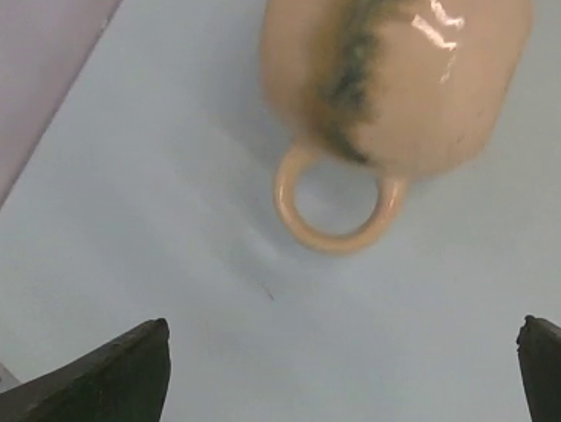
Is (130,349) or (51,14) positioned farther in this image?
(51,14)

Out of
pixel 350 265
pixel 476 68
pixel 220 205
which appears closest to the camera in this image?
pixel 476 68

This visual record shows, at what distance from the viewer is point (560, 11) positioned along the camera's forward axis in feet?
0.874

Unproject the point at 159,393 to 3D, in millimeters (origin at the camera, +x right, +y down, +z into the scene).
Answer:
(-29, 44, 145)

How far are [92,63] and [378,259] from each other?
0.204m

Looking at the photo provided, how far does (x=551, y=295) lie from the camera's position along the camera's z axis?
268 millimetres

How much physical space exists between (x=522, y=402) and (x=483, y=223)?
9.0cm

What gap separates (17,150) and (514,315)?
1.019 feet

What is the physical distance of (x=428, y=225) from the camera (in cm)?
29.1

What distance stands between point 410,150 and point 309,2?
6.2 cm

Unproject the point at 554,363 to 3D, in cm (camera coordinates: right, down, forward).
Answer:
(5.7, 3.2, 11.7)

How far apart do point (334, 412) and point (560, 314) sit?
5.04 inches

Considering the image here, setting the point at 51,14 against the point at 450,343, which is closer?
the point at 450,343

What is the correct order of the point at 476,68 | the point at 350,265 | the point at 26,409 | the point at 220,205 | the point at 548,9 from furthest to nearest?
1. the point at 220,205
2. the point at 350,265
3. the point at 548,9
4. the point at 476,68
5. the point at 26,409

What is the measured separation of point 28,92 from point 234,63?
129 millimetres

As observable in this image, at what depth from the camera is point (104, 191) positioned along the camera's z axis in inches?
14.49

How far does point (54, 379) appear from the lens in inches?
4.28

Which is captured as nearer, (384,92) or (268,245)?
(384,92)

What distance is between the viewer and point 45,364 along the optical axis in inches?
15.38

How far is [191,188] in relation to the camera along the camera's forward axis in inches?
13.56

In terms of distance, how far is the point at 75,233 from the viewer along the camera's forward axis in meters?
0.378

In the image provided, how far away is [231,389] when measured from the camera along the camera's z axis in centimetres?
33.6

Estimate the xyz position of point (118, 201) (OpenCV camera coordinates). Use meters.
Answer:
(-0.094, -0.005, 0.364)
